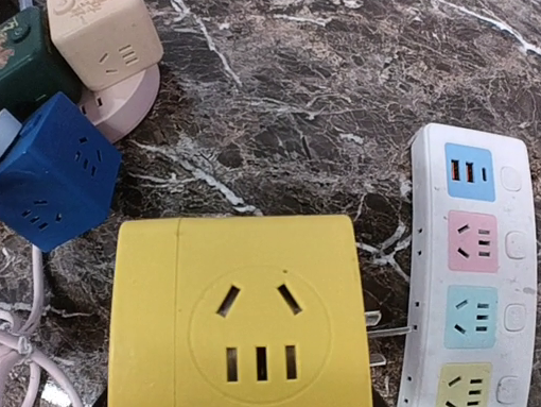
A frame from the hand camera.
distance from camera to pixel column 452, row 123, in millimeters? 236 mm
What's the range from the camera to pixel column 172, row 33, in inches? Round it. 10 in
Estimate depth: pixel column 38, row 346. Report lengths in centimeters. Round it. 20 cm
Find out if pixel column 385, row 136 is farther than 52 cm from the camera no
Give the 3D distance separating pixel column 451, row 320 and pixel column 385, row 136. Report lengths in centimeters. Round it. 12 cm
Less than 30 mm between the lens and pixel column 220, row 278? no
